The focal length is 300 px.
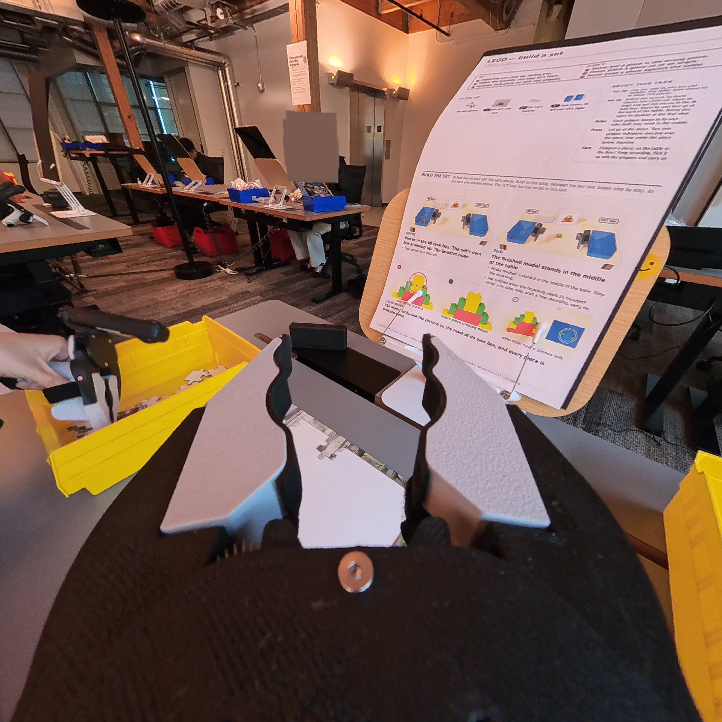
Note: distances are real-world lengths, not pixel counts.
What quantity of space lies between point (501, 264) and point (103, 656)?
42.2 cm

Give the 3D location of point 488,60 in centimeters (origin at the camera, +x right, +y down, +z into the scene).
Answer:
(17.9, -42.2, 42.5)

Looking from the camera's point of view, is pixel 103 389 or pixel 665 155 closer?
pixel 665 155

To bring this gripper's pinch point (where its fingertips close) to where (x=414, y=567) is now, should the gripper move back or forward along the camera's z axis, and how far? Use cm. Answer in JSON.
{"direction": "back", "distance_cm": 10.2}

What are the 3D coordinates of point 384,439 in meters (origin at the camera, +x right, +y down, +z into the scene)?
(0.039, 0.127, 0.489)

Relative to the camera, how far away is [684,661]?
26.4 centimetres

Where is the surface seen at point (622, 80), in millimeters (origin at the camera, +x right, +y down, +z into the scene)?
(272, -292, 315)

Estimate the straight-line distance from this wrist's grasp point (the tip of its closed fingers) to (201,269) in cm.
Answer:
348.0

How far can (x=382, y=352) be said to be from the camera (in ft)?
2.31

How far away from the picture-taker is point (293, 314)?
0.87m

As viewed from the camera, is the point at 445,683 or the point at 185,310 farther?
the point at 185,310

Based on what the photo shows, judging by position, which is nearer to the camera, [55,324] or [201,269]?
[55,324]

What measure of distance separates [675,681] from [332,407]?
51.5 cm

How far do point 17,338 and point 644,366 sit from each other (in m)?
2.70

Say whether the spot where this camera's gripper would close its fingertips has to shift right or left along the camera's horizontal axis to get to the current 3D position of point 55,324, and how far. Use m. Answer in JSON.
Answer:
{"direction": "left", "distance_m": 1.679}

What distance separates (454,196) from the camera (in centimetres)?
39.7

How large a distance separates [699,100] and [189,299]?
9.943ft

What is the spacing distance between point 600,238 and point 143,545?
414 millimetres

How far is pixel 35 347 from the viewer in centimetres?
39.4

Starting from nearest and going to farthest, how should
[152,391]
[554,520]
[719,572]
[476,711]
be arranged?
[476,711] < [554,520] < [719,572] < [152,391]

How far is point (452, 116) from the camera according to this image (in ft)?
1.34

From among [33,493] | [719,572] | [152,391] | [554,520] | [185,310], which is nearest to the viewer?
[554,520]

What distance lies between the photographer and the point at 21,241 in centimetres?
117.8

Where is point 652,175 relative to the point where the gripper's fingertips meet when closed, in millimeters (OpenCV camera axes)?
(274, -160, 130)

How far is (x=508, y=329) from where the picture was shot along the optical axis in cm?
37.5

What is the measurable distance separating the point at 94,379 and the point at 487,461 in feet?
1.66

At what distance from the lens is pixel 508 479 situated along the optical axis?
69 millimetres
